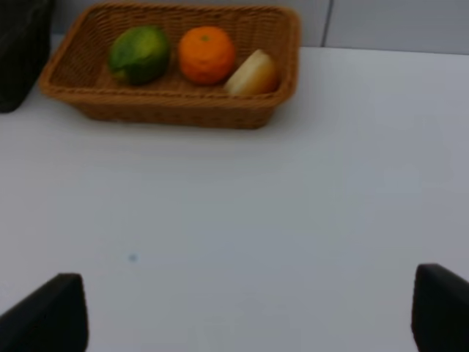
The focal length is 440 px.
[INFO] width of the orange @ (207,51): 7.1 centimetres
